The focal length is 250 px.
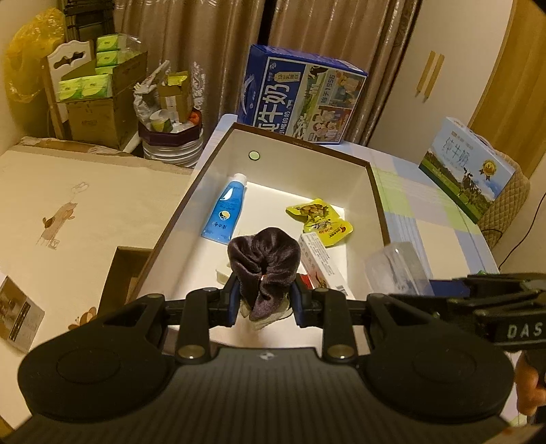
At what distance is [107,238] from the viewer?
24.86 inches

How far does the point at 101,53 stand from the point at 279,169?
1197 millimetres

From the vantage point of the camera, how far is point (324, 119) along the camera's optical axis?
58.7 cm

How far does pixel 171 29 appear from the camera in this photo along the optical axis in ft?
3.78

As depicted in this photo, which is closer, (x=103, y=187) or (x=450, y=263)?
(x=450, y=263)

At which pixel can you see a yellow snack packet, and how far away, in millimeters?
(318, 218), 427 millimeters

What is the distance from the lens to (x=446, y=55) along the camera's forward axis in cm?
69.4

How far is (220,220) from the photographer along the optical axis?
39.3cm

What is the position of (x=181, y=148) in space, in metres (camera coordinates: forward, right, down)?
(1.042, -0.377, -0.297)

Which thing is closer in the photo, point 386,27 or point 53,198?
point 53,198

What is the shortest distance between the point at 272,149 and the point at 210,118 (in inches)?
54.04

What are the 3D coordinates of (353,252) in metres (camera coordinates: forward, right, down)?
(0.380, 0.134, 0.057)

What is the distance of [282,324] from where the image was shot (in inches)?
11.89

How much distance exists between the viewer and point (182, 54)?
4.321 feet

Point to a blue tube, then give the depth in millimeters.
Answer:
(223, 213), 401 millimeters

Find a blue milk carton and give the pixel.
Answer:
(300, 99)

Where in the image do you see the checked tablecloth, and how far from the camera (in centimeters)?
(433, 211), 56.0 centimeters

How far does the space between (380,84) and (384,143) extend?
1.199 ft

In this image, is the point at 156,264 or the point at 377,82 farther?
the point at 377,82

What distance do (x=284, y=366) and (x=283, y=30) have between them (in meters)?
1.52

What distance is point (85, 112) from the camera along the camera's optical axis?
2.618ft

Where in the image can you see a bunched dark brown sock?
(262, 266)
